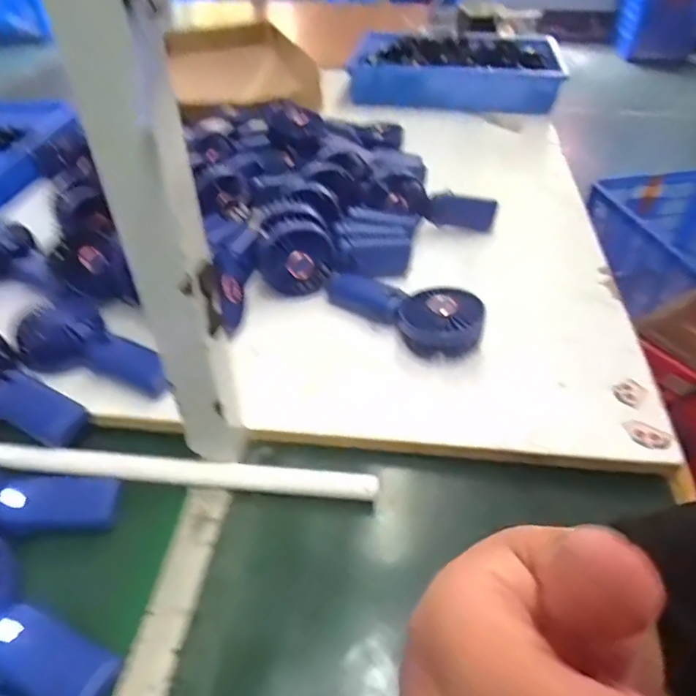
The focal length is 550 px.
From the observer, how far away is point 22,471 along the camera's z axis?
0.476 meters

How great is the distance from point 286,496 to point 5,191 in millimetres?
681

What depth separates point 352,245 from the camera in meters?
0.641

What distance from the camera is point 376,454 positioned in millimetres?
505

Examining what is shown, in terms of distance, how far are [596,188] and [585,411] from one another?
1.362 meters

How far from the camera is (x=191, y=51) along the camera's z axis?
1374 millimetres

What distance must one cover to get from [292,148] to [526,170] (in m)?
0.424

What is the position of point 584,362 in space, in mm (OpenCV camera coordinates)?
(239, 15, 560)

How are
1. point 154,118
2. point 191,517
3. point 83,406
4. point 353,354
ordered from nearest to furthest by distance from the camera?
point 154,118, point 191,517, point 83,406, point 353,354

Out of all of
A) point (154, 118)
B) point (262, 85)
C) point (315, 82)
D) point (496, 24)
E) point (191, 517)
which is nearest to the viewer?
point (154, 118)

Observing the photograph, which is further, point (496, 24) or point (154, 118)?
point (496, 24)

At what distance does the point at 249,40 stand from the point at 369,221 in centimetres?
87.0

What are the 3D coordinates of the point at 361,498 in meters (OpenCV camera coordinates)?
(0.011, 0.126, 0.465)

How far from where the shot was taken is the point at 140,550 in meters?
0.444

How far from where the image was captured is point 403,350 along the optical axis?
0.578 metres

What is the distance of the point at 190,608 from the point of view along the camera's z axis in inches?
16.20

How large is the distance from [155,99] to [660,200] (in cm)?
190.7

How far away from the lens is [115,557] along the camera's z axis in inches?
17.17

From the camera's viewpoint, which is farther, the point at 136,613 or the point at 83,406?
the point at 83,406

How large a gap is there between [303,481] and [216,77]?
119.9 cm

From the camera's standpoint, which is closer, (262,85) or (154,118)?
(154,118)

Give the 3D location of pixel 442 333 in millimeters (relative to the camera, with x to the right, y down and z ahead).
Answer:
(93, -14, 541)

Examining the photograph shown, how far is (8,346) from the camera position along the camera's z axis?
21.85 inches
